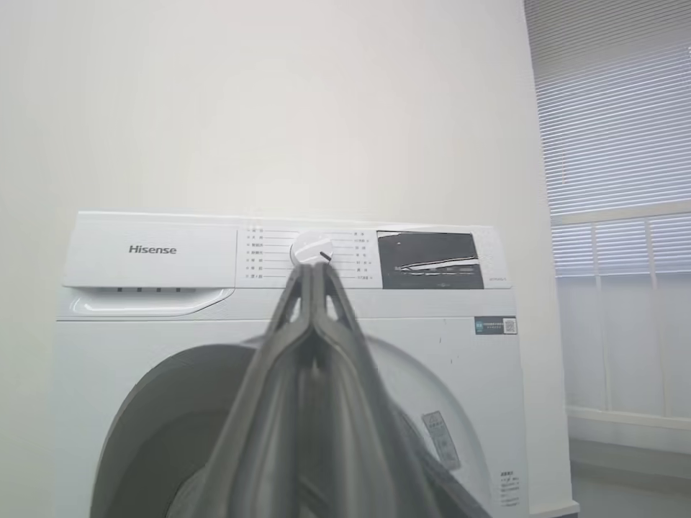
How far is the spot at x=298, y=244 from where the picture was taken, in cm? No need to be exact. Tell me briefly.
The spot at x=298, y=244 has a depth from the camera of 46 cm.
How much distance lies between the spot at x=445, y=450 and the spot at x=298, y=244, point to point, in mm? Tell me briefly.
The distance from the spot at x=445, y=450 to the spot at x=298, y=244 is 344 mm.
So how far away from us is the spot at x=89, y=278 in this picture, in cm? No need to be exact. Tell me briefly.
Measured from the camera, the spot at x=89, y=278 is 39 cm away.
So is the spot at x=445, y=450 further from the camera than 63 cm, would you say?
nope
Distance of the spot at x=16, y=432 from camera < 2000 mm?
yep
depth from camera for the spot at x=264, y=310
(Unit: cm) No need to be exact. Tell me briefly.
The spot at x=264, y=310 is at a depth of 44 cm.
